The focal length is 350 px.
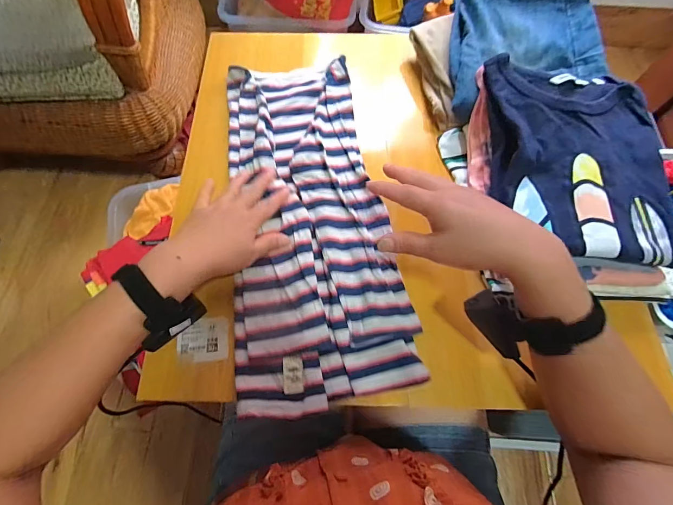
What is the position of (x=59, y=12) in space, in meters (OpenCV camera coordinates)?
(-0.589, -0.509, 0.674)

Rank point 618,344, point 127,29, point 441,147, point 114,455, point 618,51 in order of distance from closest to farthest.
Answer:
point 618,344
point 441,147
point 127,29
point 114,455
point 618,51

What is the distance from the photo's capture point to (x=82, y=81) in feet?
2.231

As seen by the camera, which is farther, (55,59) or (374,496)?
(55,59)

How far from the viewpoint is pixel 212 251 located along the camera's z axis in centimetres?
35.4

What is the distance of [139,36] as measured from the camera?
0.758 m

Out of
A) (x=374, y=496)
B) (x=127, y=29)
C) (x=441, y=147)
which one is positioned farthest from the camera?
(x=127, y=29)

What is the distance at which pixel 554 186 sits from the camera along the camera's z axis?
425 mm

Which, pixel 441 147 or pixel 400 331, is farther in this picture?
pixel 441 147

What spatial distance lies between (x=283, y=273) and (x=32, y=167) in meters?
1.081

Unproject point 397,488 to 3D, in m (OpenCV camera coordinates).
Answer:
(0.046, 0.182, 0.281)

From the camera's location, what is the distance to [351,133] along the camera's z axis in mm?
510

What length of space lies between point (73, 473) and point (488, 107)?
106.5cm

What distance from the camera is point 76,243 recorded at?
3.160 feet

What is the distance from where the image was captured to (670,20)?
4.061ft

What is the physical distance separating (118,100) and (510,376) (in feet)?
2.957

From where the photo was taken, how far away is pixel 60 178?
1008 mm

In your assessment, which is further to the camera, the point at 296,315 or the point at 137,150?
the point at 137,150

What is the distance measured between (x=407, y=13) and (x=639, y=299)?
998 millimetres

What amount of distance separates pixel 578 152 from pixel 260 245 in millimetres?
394

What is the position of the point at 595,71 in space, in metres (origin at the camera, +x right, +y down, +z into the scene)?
(0.373, -0.264, 0.526)

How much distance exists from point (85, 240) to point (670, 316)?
1294 millimetres

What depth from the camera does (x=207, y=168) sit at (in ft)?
1.554
